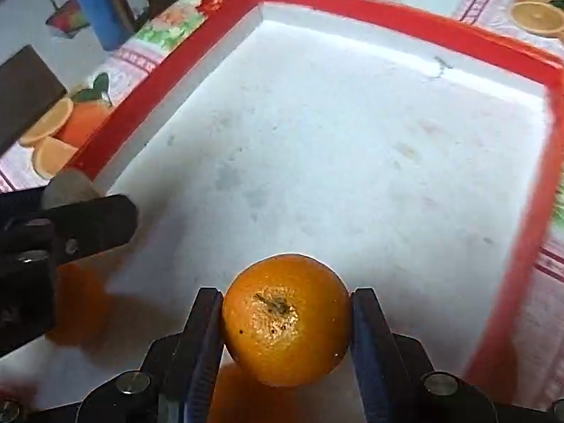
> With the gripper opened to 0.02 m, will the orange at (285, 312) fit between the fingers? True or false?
False.
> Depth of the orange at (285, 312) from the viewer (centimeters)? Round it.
10
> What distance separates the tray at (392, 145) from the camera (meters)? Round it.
0.20
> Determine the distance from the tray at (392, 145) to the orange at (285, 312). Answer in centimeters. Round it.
13
